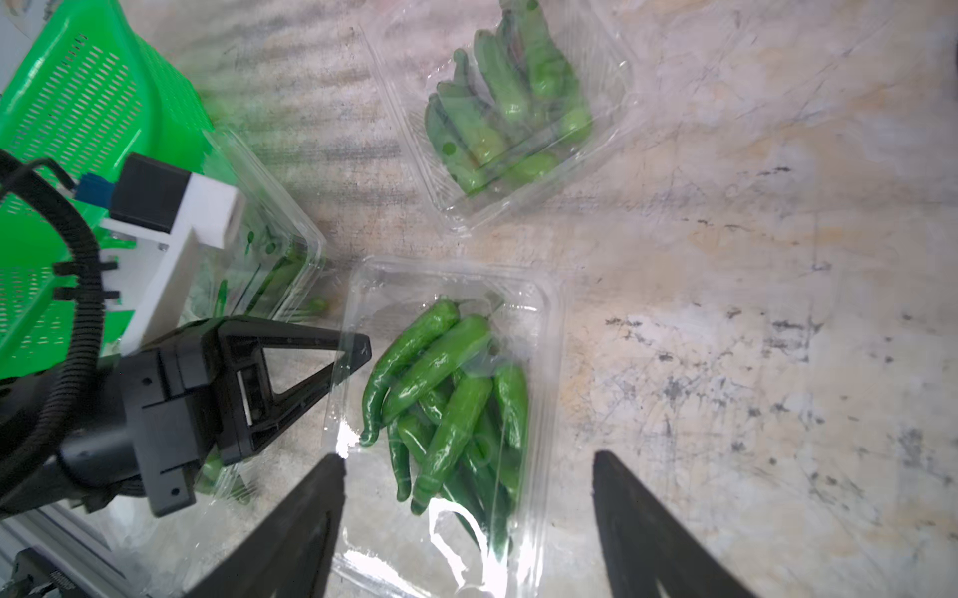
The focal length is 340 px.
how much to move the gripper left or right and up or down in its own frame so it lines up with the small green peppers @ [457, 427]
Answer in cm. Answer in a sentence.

Move the gripper 0.7 cm to the left and 7.3 cm down.

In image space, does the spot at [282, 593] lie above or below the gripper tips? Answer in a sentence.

The spot at [282, 593] appears below the gripper tips in the image.

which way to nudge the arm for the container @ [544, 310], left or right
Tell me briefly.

That's right.

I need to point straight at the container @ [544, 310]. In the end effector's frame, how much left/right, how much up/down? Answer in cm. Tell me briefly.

Move 5.1 cm to the right and 3.0 cm down.

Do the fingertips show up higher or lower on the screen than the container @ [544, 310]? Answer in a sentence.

The fingertips are lower in the picture.

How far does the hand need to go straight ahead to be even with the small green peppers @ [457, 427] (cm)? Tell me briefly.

8.2 cm along the approach axis.

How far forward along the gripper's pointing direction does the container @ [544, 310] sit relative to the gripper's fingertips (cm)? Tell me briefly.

The container @ [544, 310]: 13.9 cm.

